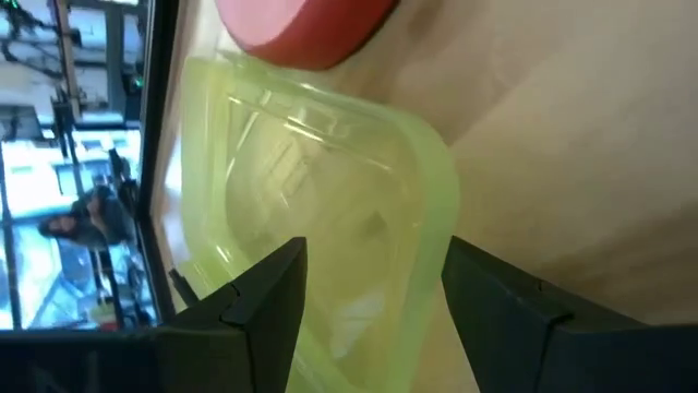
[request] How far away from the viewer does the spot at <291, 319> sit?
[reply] around 8.7 centimeters
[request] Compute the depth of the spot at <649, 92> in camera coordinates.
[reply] around 7.5 centimeters
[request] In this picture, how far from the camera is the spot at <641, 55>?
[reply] around 7.5 centimeters
